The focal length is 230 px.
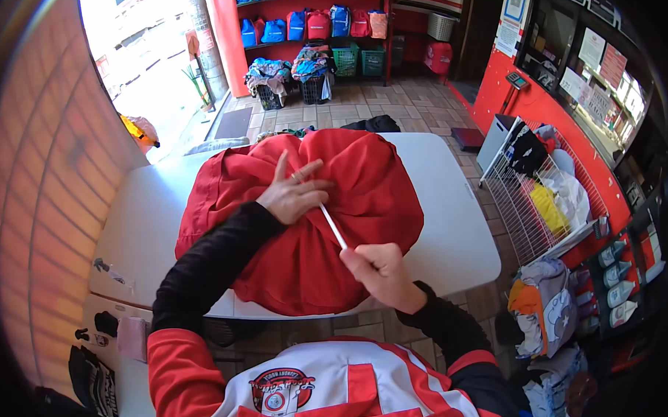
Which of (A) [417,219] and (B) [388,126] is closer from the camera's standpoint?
(A) [417,219]

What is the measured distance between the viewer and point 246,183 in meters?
0.393

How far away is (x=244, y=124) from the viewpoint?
7.757ft

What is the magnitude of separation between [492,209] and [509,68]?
59.95 inches

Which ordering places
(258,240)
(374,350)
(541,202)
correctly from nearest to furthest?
1. (374,350)
2. (258,240)
3. (541,202)

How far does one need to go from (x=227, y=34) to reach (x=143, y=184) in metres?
2.195

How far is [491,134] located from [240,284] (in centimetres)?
220.8

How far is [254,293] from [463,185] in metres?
0.837

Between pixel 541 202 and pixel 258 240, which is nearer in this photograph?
pixel 258 240

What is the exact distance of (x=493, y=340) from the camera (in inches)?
41.42

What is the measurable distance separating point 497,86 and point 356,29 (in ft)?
5.800

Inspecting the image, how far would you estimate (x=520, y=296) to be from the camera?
0.850m

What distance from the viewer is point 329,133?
39.7 centimetres

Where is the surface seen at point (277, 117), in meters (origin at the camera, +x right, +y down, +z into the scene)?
(-0.640, -1.039, 2.379)

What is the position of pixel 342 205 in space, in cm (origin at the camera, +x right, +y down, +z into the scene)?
(1.4, -0.4, 38.8)

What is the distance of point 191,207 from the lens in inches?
14.99

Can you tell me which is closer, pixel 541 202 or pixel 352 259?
pixel 352 259

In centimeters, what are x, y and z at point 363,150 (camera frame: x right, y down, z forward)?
(4.9, -9.9, 37.2)

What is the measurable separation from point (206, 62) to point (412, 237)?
3993 millimetres

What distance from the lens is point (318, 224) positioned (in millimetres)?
367

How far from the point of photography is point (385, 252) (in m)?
0.238

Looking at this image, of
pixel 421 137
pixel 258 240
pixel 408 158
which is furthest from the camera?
pixel 421 137

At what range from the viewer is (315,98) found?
96.54 inches
